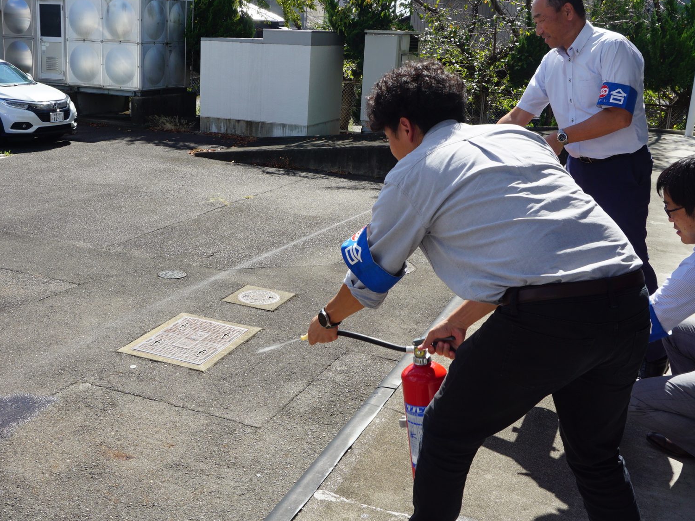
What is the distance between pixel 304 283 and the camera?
23.3ft

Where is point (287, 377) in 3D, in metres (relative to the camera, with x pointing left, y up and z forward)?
(0.39, -0.74, 5.12)

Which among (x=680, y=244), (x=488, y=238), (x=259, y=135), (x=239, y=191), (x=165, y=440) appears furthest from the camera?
(x=259, y=135)

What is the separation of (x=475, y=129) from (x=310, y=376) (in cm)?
284

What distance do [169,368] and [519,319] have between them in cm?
323

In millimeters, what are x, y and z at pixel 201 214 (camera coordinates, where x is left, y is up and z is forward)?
(1785, 566, 9679)

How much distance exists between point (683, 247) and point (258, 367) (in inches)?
177

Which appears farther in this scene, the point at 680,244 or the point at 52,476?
the point at 680,244

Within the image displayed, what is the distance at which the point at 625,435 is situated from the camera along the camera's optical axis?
13.2 ft

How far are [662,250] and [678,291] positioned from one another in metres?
4.49

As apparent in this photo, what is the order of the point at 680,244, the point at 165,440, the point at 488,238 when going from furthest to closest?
the point at 680,244, the point at 165,440, the point at 488,238

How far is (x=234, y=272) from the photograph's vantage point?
733 centimetres

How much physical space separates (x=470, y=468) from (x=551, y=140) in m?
1.88

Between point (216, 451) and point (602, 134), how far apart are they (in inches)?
102

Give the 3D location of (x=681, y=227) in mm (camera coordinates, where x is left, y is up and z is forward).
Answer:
(-1362, 139, 3424)

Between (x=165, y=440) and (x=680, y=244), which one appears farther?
(x=680, y=244)

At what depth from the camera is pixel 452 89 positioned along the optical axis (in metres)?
2.62

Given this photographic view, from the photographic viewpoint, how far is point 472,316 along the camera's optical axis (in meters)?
2.98

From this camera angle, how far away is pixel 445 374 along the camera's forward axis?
281 cm

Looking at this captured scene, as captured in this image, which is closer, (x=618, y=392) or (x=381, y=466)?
(x=618, y=392)

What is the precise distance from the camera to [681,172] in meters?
3.34

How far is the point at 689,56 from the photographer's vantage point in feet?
54.8

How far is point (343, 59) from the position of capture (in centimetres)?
1775
